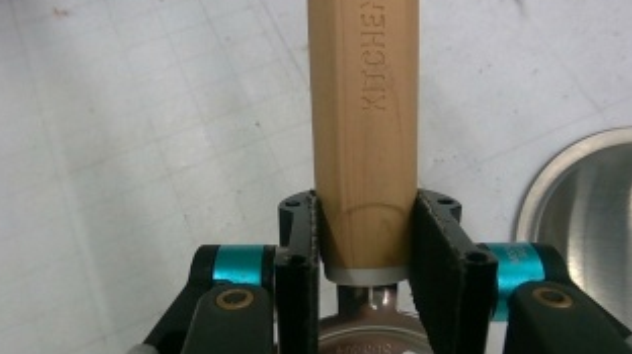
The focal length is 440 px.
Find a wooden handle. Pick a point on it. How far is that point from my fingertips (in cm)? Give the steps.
Where the fingertips would meet: at (354, 237), depth ≈ 11.2 cm
Wooden handle: at (363, 1), depth ≈ 8.1 cm
Forward = object depth - fingertip depth = 8.1 - 11.2 = -3.1 cm
Right of the fingertips ≈ -0.1 cm
Down from the fingertips ≈ -4.6 cm
Total distance = sqrt(forward^2 + right^2 + down^2) = sqrt((-3.1)^2 + (-0.1)^2 + (-4.6)^2) = 5.5 cm
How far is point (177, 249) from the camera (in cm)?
19.2
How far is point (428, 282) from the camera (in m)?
0.080
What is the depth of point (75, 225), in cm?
19.6
